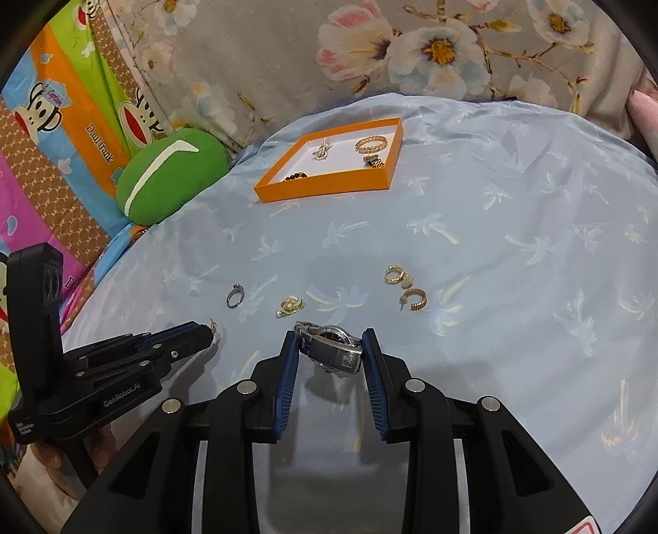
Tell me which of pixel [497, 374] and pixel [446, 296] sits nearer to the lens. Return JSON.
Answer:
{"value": "pixel [497, 374]"}
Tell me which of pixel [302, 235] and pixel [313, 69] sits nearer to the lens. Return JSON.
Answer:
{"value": "pixel [302, 235]"}
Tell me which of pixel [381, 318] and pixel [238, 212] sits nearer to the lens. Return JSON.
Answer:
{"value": "pixel [381, 318]"}
